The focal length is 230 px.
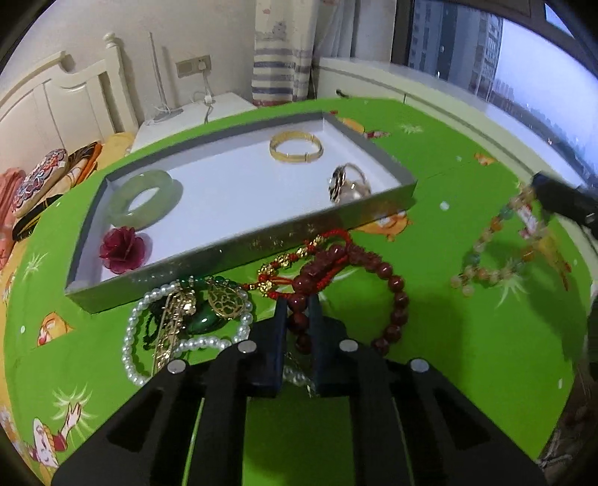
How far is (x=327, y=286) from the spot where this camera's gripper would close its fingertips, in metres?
0.026

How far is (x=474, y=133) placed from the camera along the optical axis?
314mm

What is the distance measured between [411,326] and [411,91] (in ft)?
1.723

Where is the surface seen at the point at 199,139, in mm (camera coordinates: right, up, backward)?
(-115, 123, -229)

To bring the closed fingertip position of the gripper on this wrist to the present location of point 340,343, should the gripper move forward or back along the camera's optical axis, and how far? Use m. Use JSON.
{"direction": "back", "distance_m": 0.050}

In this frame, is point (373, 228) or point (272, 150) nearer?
point (373, 228)

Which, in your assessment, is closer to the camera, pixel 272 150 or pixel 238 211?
pixel 238 211

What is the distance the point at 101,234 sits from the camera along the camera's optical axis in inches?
6.58

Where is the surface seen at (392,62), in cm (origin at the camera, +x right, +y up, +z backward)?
(42.2, 82.5, -72.4)

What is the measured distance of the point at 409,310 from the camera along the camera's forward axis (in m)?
0.135

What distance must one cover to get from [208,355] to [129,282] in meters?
0.070

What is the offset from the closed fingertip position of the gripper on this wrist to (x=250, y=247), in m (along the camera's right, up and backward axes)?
(-0.030, 0.034, -0.012)

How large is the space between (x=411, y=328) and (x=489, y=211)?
18.6cm

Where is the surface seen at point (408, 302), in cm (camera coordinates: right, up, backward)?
(6.8, -3.5, -12.9)

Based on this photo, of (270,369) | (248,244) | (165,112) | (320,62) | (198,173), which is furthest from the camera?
(165,112)

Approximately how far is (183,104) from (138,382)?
4.152 ft

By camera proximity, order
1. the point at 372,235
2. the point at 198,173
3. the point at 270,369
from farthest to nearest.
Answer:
1. the point at 198,173
2. the point at 372,235
3. the point at 270,369

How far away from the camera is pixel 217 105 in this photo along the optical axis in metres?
0.842

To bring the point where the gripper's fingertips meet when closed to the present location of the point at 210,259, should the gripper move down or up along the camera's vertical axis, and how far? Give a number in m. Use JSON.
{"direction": "up", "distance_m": 0.027}

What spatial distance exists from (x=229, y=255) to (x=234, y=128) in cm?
17.7

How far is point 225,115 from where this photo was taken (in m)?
0.745

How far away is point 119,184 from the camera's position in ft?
0.692

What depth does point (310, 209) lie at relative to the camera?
0.616 ft

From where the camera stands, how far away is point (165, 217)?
0.186 m

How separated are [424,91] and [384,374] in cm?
55.1

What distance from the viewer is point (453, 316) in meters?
0.129
